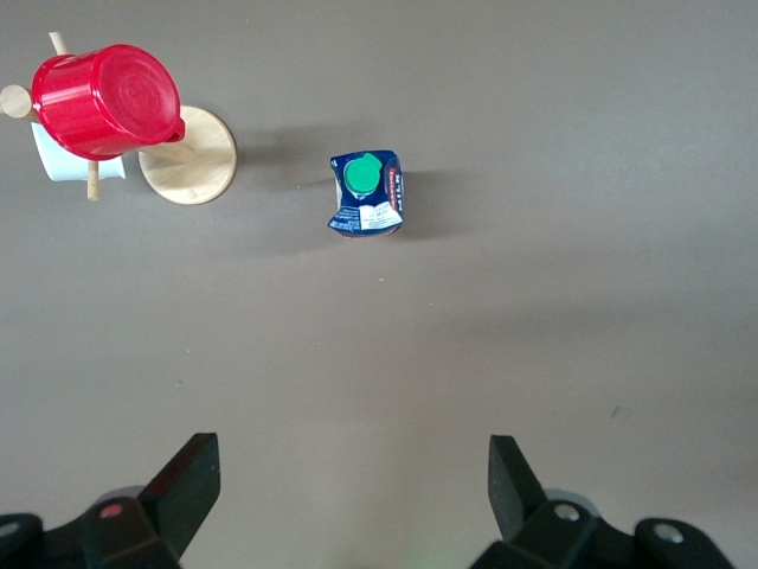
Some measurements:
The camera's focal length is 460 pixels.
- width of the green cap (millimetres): 31
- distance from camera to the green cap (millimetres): 412
